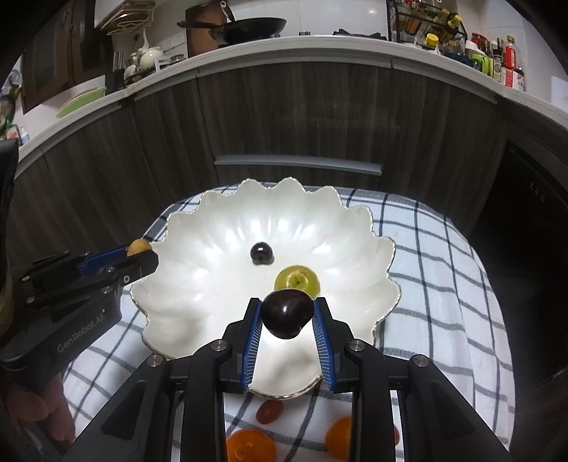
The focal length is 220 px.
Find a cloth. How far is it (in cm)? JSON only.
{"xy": [426, 270], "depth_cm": 25.9}
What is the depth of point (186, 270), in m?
0.27
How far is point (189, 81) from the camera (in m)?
0.53
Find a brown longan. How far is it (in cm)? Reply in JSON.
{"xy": [136, 246], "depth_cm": 14.6}
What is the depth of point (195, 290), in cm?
25.7
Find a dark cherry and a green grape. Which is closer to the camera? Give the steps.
Dark cherry: at (261, 252), depth ≈ 27.4 cm
Green grape: at (298, 281), depth ≈ 21.2 cm
Compare the depths: 21.2 < 27.4
Closer: green grape
